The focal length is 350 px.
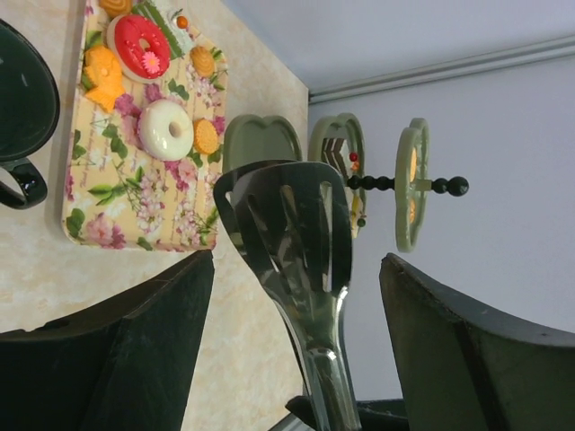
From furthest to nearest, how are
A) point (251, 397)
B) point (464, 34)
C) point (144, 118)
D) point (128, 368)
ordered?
point (464, 34), point (251, 397), point (144, 118), point (128, 368)

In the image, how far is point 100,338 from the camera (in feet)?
0.219

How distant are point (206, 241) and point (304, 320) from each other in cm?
36.1

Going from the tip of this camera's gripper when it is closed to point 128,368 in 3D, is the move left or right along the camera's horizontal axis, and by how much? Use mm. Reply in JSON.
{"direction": "left", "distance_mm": 37}

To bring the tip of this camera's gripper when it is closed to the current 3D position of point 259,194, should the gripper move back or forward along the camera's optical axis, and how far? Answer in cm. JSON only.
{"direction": "back", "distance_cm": 2.0}

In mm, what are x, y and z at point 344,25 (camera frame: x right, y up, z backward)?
(93, 338, -618)

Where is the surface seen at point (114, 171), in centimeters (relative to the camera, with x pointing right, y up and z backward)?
(-18.6, 4.7, -36.5)

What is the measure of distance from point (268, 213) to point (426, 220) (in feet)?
2.213

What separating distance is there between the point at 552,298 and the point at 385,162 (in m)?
0.409

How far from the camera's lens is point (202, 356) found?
481 mm

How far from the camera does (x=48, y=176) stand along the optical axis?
0.311 m

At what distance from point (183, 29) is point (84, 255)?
0.279 m

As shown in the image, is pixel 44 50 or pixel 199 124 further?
pixel 199 124

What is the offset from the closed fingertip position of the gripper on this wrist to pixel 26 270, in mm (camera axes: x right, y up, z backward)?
(-226, -27, -145)

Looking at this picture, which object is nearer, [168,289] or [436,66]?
[168,289]

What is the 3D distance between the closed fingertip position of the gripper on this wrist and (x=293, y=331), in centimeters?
3.2

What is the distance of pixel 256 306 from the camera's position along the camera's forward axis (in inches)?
23.78

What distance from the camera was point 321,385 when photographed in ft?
0.525

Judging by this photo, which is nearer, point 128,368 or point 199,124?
point 128,368

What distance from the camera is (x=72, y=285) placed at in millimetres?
328

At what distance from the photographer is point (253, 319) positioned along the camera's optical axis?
0.594 meters

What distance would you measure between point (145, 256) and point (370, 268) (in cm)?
51.1

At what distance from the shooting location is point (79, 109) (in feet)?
1.100

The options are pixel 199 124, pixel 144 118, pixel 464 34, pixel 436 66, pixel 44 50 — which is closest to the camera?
pixel 44 50

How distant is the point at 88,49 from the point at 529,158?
73.3 centimetres

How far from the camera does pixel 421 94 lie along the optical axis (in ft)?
2.526

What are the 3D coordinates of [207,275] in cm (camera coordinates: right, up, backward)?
(-3.5, -2.4, -14.3)
